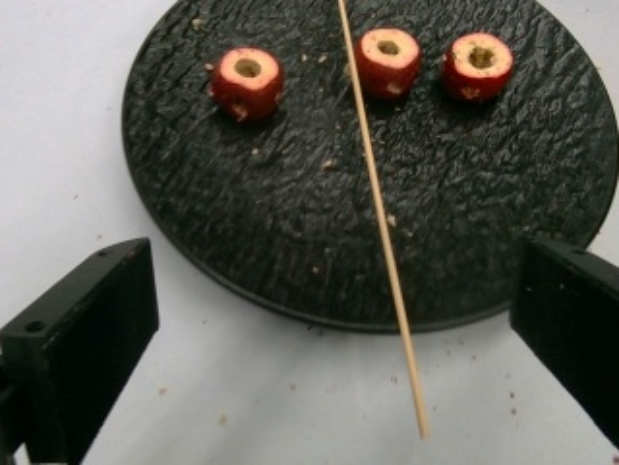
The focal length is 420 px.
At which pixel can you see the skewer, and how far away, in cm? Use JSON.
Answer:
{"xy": [382, 219], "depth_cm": 16.4}

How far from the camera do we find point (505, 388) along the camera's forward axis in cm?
15.4

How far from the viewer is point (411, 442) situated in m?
0.14

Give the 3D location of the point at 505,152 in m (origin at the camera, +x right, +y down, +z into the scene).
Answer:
(0.085, -0.035, 0.185)

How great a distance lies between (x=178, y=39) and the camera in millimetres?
194

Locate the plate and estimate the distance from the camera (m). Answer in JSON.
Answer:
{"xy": [267, 233], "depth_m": 0.159}

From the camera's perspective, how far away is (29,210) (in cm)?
17.5

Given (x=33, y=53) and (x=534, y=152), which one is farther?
(x=33, y=53)

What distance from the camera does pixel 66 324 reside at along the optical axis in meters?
0.06

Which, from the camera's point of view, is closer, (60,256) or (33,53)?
(60,256)

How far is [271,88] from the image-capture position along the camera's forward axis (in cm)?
17.6

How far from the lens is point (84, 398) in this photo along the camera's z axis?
6.6 centimetres

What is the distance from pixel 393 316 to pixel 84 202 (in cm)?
13.8

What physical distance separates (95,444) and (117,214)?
8.9cm

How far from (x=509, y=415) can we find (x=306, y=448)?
2.86 inches

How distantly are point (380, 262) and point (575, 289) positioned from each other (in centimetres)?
7.9

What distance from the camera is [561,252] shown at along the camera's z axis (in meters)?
0.09

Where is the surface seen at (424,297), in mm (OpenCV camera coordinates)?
(39, 22, 147)

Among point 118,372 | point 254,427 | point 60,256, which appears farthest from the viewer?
point 60,256
